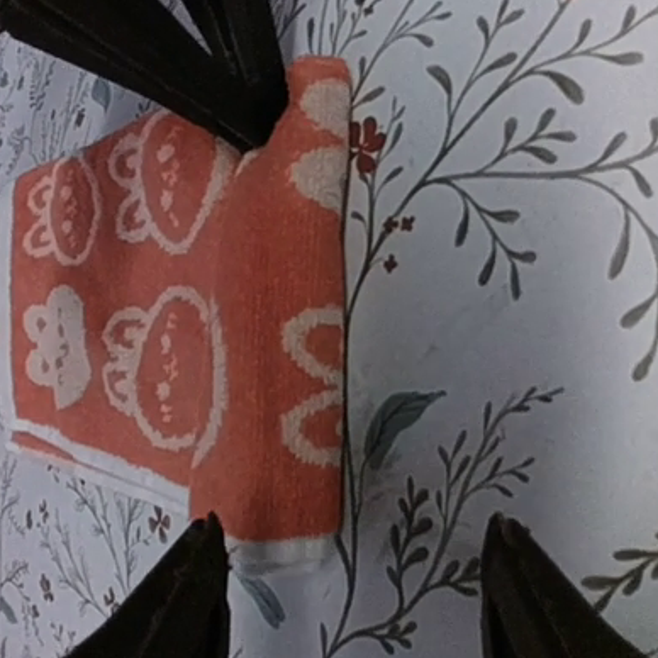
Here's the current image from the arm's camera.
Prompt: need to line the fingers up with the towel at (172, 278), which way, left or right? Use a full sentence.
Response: The side of the gripper that the towel at (172, 278) is on is the left.

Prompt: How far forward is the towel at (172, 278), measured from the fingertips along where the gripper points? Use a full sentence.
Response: The along-axis distance from the fingertips to the towel at (172, 278) works out to 9.1 cm.

